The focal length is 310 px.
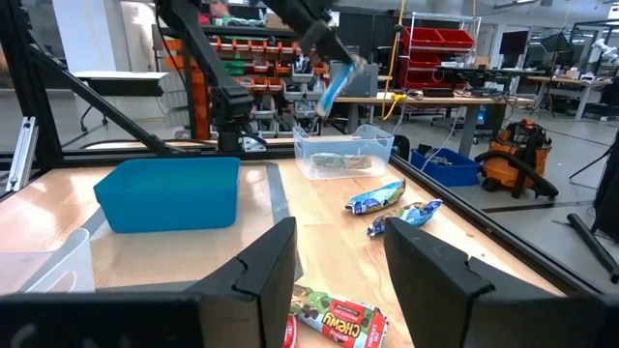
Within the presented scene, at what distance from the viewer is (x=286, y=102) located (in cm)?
241.3

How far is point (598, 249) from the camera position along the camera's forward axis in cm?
188.9

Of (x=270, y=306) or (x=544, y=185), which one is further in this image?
(x=544, y=185)

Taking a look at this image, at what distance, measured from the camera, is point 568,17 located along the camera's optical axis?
4.479 m

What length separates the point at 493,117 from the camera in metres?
3.342

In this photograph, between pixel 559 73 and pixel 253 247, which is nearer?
pixel 253 247

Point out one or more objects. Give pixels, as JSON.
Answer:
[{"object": "blue granola bar", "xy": [338, 86]}]

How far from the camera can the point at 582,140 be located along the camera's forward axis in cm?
419.1

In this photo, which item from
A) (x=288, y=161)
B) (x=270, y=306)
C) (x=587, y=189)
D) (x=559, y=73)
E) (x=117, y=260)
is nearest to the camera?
(x=270, y=306)

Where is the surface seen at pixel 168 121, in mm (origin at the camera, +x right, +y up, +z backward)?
(-1238, 475, -2725)

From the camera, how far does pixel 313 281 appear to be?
0.350 m

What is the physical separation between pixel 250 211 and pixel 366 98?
79.60 inches

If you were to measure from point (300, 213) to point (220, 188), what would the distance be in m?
0.136

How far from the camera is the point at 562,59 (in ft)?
14.869

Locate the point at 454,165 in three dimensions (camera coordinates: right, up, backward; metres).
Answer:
(1.263, 0.090, -2.770)

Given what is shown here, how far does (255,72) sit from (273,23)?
35.8 centimetres

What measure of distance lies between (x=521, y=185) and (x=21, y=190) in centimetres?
301.0

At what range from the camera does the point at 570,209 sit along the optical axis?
245.0 centimetres
